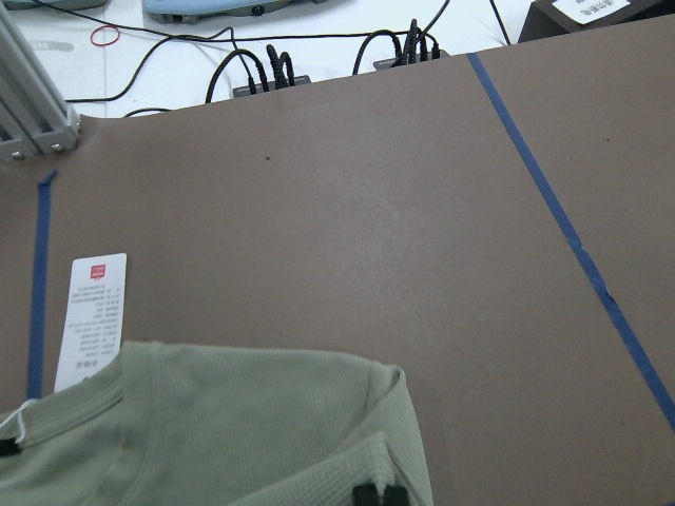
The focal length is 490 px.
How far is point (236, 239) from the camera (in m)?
0.377
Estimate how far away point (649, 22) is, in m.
0.498
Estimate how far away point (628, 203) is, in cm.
38.9
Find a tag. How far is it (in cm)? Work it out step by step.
Position in the image: (92, 331)
Opposite edges: (85, 377), (103, 256)
Size in the image = sqrt((103 - 85)**2 + (377 - 256)**2) = 122 px
Actual size ~ 9.1 cm
Distance = focal length * actual size / size in the image = 490 * 9.1 / 122 = 36.5 cm
